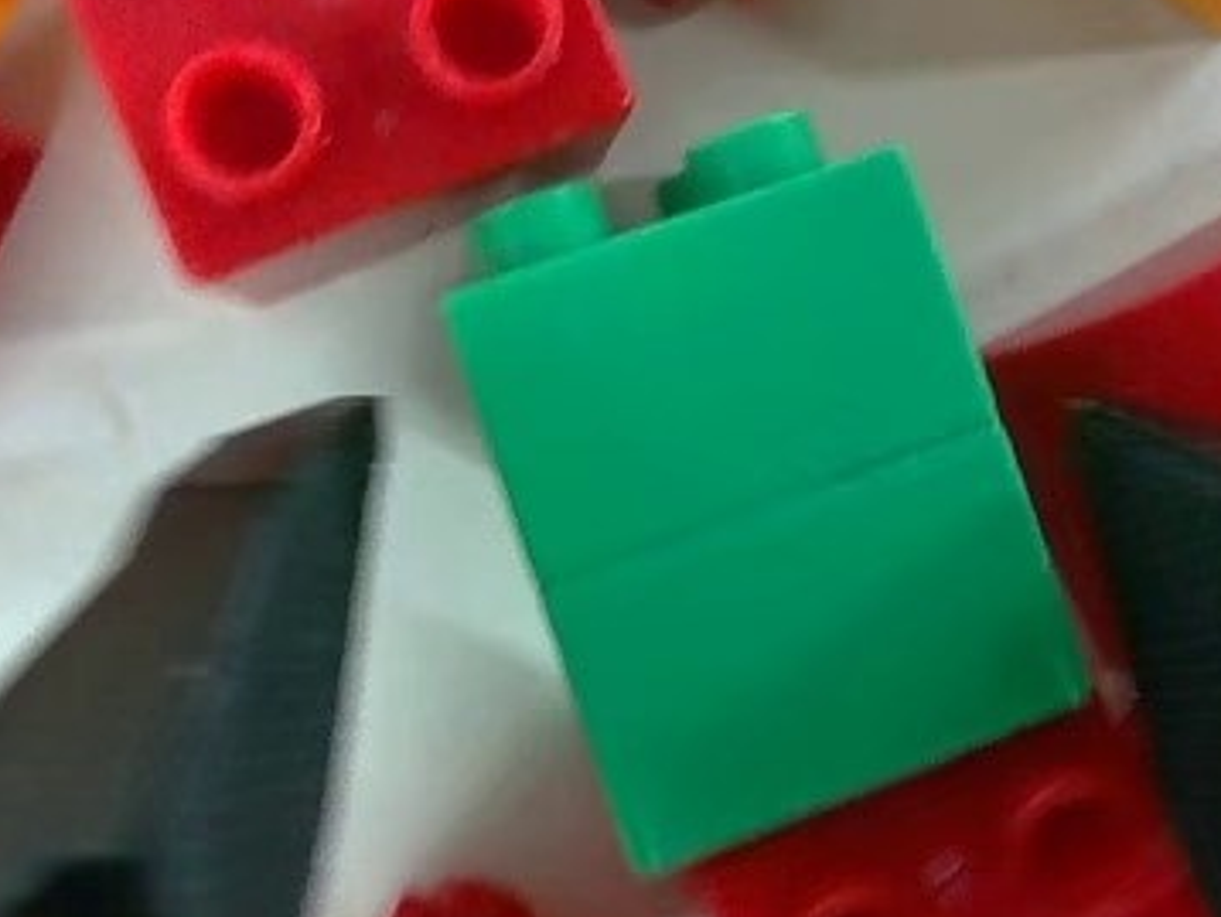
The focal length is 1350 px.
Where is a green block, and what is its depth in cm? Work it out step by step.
Position in the image: (775, 666)
Opposite edges: (592, 736), (1050, 566)
Apparent span = √((1050 - 592)² + (736 - 566)²) = 489 px
Real span ≈ 3.1 cm
Depth = focal length · real span / apparent span = 1350 · 3.1 / 489 = 8.6 cm
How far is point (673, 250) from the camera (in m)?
0.09
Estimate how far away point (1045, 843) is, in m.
0.09
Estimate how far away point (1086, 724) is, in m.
0.09
